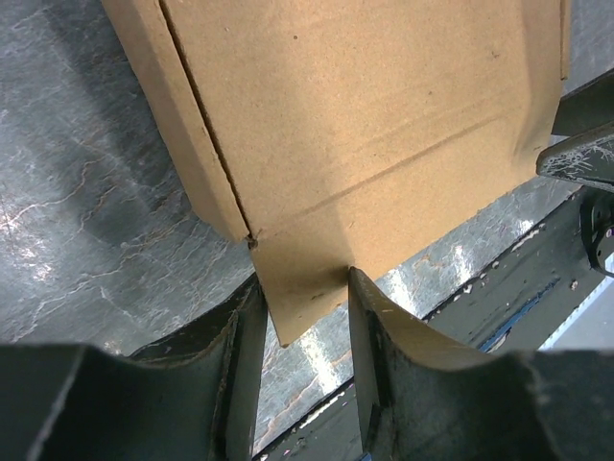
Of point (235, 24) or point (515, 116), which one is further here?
point (515, 116)

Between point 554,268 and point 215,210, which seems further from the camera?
point 554,268

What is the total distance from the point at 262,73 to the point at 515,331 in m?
0.297

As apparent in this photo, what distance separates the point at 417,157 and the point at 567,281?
0.277 metres

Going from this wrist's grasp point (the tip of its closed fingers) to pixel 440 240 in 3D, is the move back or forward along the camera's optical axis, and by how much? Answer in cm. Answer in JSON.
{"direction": "forward", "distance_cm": 9.0}

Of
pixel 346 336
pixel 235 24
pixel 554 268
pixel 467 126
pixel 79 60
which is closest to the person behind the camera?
pixel 235 24

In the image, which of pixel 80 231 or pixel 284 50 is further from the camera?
pixel 80 231

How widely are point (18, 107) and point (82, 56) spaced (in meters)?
0.026

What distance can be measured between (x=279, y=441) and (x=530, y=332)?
0.234 meters

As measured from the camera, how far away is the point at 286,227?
4.76 inches

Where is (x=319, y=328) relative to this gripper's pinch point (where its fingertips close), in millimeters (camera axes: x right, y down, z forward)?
(6, 33, 55)

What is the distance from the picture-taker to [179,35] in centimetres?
9.2

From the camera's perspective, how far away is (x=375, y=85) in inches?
4.93

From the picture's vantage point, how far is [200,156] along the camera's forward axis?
0.103 meters

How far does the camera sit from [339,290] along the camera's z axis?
0.146 metres

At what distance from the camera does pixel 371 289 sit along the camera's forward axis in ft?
0.398

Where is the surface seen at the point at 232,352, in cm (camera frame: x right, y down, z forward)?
(-1.7, 2.6, 8.1)

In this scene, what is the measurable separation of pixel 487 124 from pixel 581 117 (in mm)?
72

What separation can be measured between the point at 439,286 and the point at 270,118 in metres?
0.183

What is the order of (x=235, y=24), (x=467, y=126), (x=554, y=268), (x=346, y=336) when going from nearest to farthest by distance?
(x=235, y=24), (x=467, y=126), (x=346, y=336), (x=554, y=268)

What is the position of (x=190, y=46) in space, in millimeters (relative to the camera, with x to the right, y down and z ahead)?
(-31, -46, 94)

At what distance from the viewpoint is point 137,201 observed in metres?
0.144

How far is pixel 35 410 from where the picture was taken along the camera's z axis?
0.030 m

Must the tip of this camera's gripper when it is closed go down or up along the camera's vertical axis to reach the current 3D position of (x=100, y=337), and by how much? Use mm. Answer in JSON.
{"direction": "down", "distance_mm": 22}

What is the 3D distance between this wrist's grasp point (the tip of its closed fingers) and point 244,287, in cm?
3.2

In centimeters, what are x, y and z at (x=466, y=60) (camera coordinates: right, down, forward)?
(5.9, -6.6, 14.4)

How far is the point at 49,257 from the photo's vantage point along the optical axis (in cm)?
13.3
